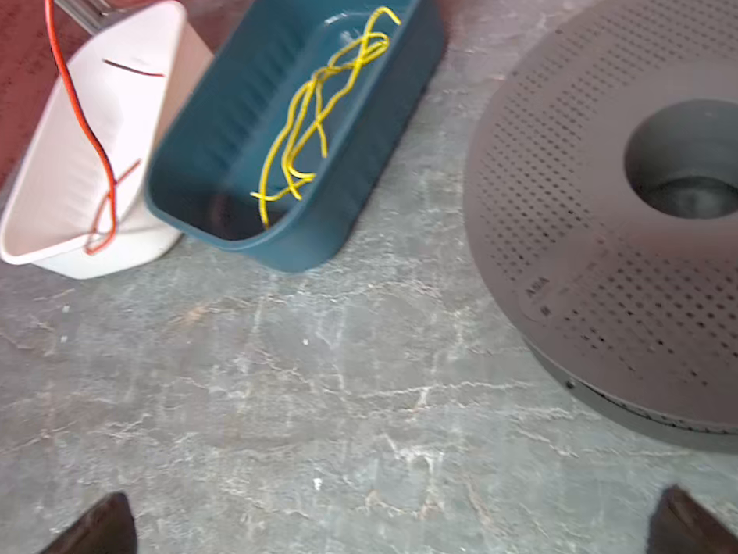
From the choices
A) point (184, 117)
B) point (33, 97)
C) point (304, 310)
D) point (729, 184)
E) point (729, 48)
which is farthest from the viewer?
point (33, 97)

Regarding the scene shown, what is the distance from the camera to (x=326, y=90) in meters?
0.422

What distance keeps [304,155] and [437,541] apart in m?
0.265

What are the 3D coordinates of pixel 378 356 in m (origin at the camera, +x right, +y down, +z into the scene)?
(0.006, 0.043, 0.320)

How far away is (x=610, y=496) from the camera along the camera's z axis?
241 millimetres

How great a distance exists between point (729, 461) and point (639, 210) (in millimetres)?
106

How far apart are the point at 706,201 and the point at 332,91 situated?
0.275 metres

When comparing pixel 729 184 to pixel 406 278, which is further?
pixel 406 278

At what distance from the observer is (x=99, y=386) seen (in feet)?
1.382

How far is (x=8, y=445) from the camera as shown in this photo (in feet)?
1.455

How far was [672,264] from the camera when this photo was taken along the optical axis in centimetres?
19.9

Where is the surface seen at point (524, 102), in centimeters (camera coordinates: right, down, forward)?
(7.8, -8.3, 25.6)

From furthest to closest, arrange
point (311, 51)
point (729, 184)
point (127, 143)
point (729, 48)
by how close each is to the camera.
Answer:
point (127, 143)
point (311, 51)
point (729, 184)
point (729, 48)

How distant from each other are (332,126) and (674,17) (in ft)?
0.793

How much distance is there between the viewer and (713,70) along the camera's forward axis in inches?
8.58

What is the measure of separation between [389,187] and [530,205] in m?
0.145

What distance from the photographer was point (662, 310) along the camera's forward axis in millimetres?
195

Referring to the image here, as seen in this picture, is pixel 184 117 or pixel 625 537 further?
pixel 184 117

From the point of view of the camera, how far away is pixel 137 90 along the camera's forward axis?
55.9cm

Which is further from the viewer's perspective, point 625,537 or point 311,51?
point 311,51

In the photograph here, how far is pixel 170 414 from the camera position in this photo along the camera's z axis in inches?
14.87

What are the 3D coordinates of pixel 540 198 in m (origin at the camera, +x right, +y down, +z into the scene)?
(0.078, -0.034, 0.234)

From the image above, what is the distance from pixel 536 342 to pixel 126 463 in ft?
0.988
